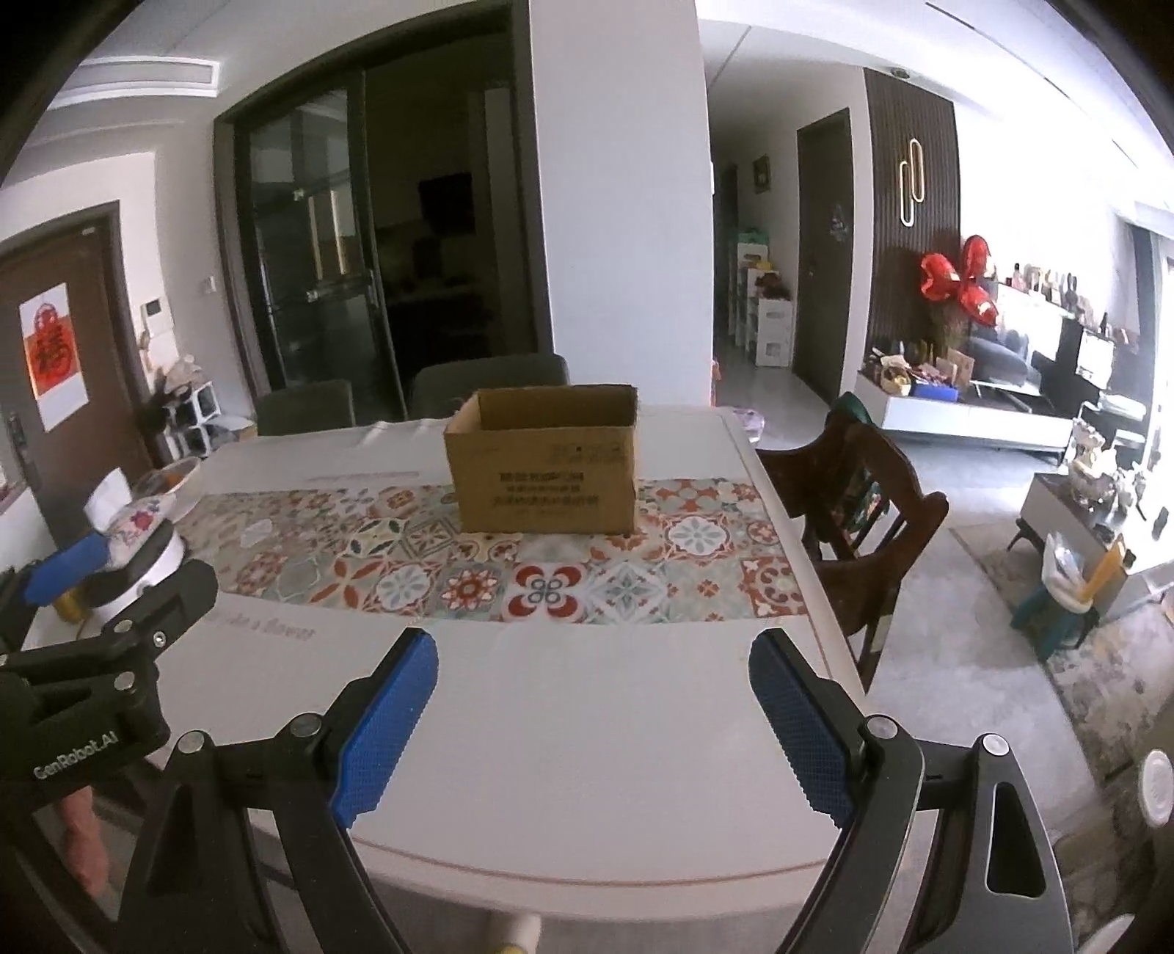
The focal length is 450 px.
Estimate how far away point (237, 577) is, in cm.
53.0
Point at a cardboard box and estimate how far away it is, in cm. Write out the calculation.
Pixel: (536, 459)
Edge pixels: (448, 458), (634, 459)
Size in the image = √((634 − 448)² + (459 − 458)²) = 186 px
Actual size ≈ 22.5 cm
Depth = focal length × actual size ÷ size in the image = 450 × 22.5 ÷ 186 = 54.4 cm
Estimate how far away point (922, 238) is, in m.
1.723
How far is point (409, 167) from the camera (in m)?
1.353
